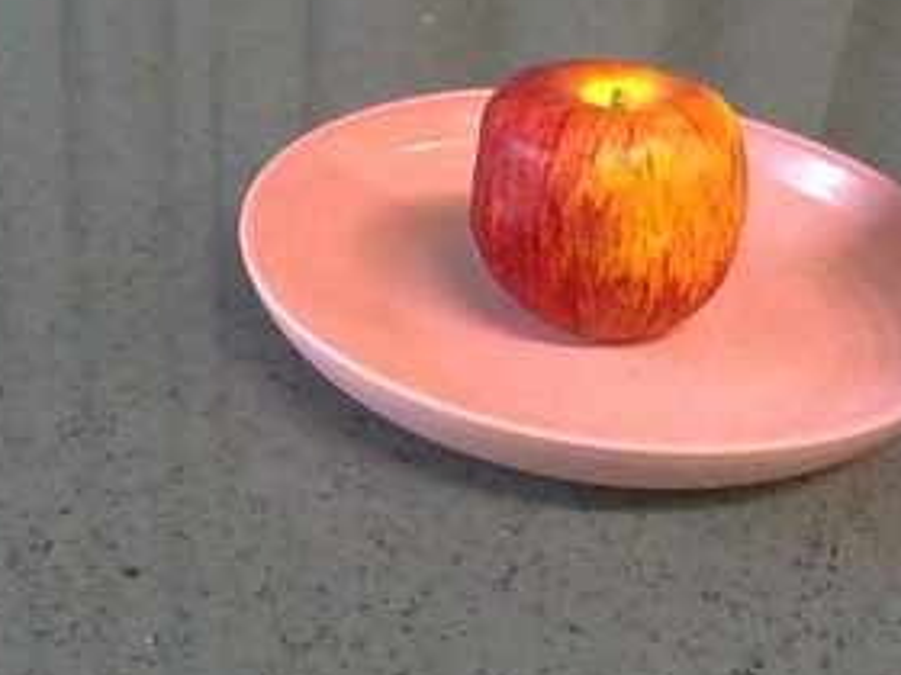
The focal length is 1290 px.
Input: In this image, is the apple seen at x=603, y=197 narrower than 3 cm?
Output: no
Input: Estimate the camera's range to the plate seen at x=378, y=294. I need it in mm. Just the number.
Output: 351
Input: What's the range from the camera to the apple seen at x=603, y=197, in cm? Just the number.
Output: 29.3
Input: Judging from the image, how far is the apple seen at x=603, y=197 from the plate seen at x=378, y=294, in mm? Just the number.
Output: 79
